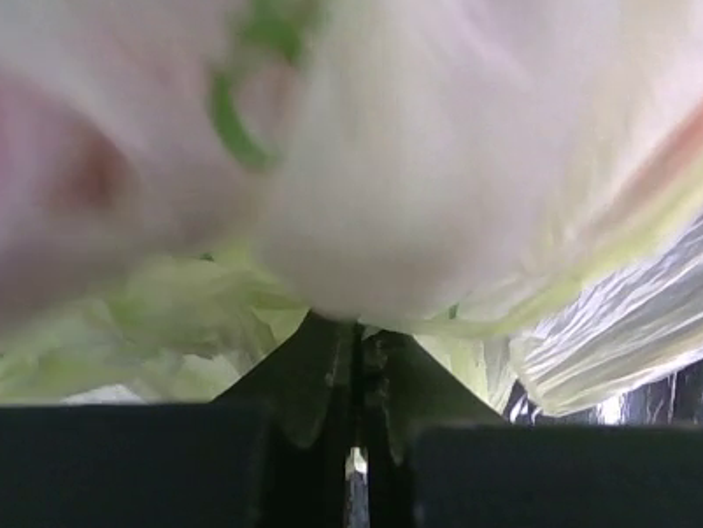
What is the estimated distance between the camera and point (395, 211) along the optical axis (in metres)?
0.126

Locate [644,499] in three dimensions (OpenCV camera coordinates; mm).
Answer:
(14, 11, 33)

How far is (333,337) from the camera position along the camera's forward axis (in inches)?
4.45

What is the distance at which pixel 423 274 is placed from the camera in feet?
0.412

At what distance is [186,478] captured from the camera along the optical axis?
3.4cm

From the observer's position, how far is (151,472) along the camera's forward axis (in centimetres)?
3.4

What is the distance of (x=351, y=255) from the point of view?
12.7cm

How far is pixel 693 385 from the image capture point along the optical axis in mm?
339

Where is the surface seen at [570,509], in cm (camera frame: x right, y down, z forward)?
(1.0, 1.2, 3.3)

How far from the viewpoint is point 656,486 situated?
0.034 m

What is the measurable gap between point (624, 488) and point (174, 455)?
22 mm

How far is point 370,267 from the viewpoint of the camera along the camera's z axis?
0.126 metres

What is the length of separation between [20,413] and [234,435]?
0.011 meters

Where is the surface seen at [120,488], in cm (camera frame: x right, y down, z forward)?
(-1.1, 1.1, 3.3)
